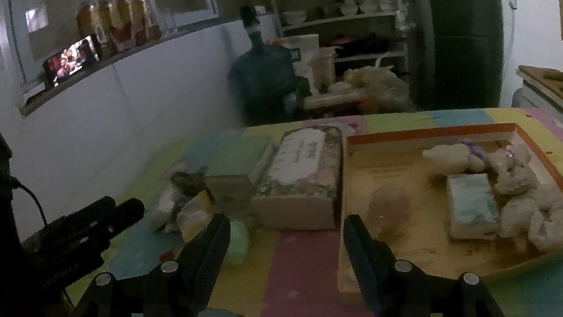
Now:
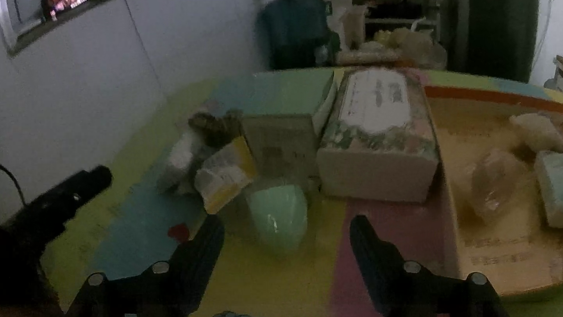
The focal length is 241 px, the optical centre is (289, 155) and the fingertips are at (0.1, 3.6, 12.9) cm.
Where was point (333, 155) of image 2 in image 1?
[260, 200]
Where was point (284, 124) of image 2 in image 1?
[231, 180]
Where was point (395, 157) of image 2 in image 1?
[298, 199]
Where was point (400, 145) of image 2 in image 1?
[302, 191]
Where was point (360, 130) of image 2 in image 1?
[278, 182]
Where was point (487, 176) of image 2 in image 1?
[376, 206]
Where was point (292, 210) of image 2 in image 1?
[236, 238]
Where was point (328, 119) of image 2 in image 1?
[263, 173]
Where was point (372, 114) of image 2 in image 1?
[289, 169]
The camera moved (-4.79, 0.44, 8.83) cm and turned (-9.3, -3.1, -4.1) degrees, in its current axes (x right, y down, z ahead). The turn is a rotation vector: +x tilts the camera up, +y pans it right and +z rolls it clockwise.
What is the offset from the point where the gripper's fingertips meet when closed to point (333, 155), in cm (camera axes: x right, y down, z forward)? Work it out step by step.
Match in image 1: (260, 200)
Lens distortion: small
Corrected for the turn = (260, 200) rotated by (9.3, 3.1, 4.1) degrees = (272, 159)
Disparity in x = 272 - 333 = -61 px
Pixels from centre = 272 - 289 = -17 px
Depth = (focal length · move right - pixels from centre · move ahead) / disparity = (241 · (-4.79) - (-17) · 8.83) / (-61) = (-1154.39 - (-150.11)) / (-61) = -1004.28 / (-61) = 16.5 cm
Right of the camera = (x - centre x) · depth / focal length = (333 - 289) · 16.5 / 241 = 3.0 cm
Down from the camera = (y - centre y) · depth / focal length = (155 - 155) · 16.5 / 241 = 0.0 cm
From the fingertips = (right, down, depth) - fingertips = (3.0, 0.0, 16.5) - (0.1, 3.6, 12.9) = (2.9, -3.6, 3.6) cm
Would the fingertips close on that exact spot? no
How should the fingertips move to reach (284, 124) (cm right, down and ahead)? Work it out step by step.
Match in image 1: (231, 180)
Lens distortion: small
Corrected for the turn = (231, 180) rotated by (9.3, 3.1, 4.1) degrees = (245, 137)
Disparity in x = 245 - 284 = -39 px
Pixels from centre = 245 - 289 = -44 px
Depth = (focal length · move right - pixels from centre · move ahead) / disparity = (241 · (-4.79) - (-44) · 8.83) / (-39) = (-1154.39 - (-388.52)) / (-39) = -765.87 / (-39) = 19.6 cm
Right of the camera = (x - centre x) · depth / focal length = (284 - 289) · 19.6 / 241 = -0.4 cm
Down from the camera = (y - centre y) · depth / focal length = (124 - 155) · 19.6 / 241 = -2.5 cm
From the fingertips = (right, down, depth) - fingertips = (-0.4, -2.5, 19.6) - (0.1, 3.6, 12.9) = (-0.5, -6.1, 6.7) cm
Would the fingertips close on that exact spot? no
